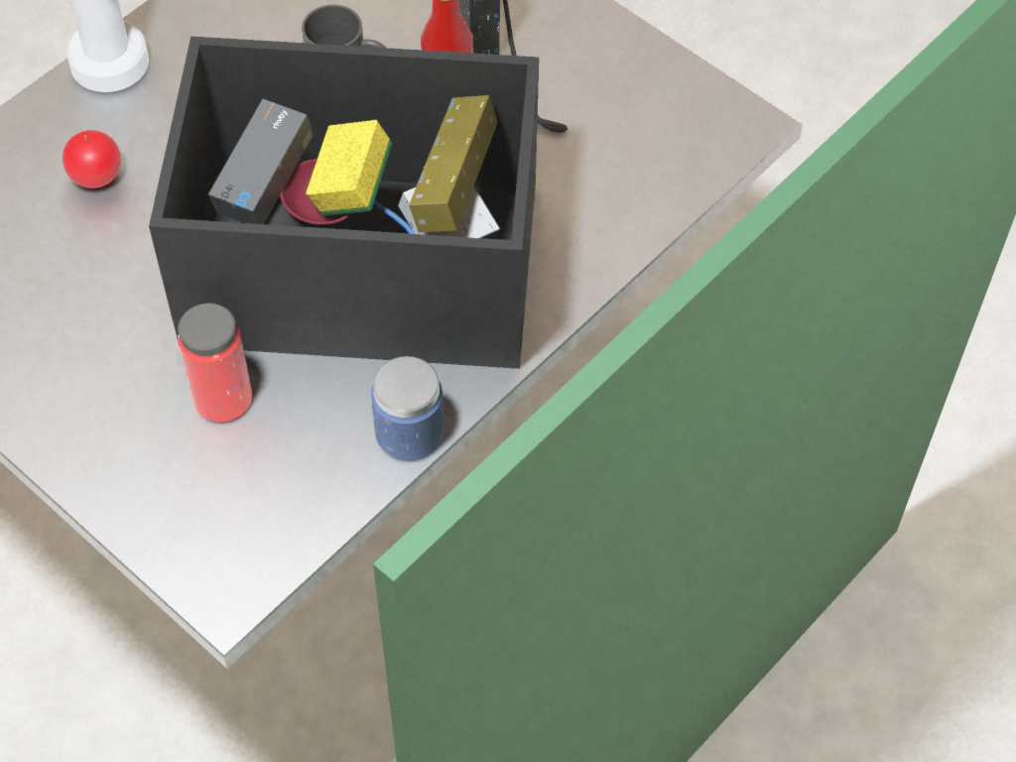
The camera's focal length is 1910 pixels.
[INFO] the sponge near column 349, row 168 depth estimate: 2.00 m
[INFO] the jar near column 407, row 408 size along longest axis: 0.11 m
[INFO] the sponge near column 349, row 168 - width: 0.07 m
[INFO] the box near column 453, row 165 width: 0.05 m
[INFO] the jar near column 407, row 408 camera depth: 1.96 m
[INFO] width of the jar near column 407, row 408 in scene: 0.07 m
